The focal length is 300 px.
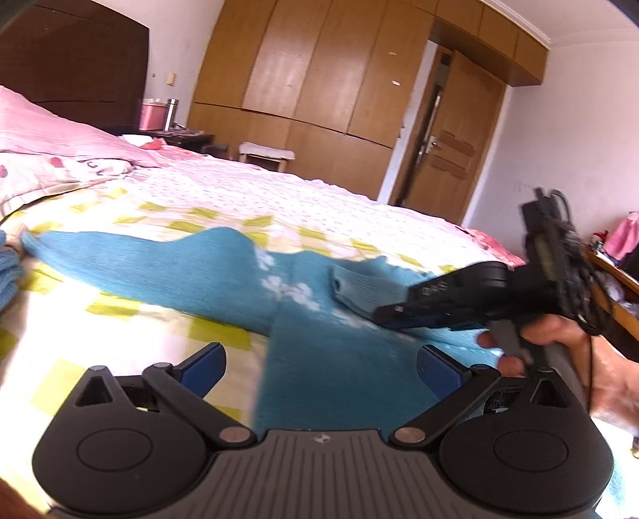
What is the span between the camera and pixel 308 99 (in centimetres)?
196.7

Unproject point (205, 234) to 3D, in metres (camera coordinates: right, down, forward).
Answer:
(-0.142, -0.055, 0.345)

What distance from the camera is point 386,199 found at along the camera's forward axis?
112.23 inches

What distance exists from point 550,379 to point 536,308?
11.8cm

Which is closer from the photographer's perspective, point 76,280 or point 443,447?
point 443,447

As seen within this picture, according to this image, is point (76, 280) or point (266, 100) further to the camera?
point (266, 100)

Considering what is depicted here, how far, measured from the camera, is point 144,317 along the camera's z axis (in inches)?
9.22

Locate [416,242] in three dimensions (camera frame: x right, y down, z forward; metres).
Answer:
(0.263, -0.100, 0.792)

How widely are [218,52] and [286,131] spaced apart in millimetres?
906

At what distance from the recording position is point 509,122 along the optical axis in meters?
2.434

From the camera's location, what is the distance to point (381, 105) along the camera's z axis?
6.615ft

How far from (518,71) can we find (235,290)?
328.3 cm

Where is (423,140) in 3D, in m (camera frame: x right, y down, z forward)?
(1.011, -1.372, 2.615)

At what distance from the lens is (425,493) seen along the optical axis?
0.137 feet

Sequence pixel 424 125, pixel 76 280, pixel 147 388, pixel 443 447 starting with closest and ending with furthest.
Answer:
pixel 443 447 → pixel 147 388 → pixel 76 280 → pixel 424 125

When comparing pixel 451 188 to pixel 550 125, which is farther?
pixel 451 188

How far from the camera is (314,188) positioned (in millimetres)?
1110

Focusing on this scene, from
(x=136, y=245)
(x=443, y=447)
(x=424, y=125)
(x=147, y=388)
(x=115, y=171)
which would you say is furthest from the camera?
(x=424, y=125)

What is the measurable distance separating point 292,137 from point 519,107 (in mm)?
2437

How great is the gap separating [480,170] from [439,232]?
247.1cm

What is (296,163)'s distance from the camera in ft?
7.195

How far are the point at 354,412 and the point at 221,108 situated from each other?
7.830ft

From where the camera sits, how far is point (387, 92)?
77.31 inches
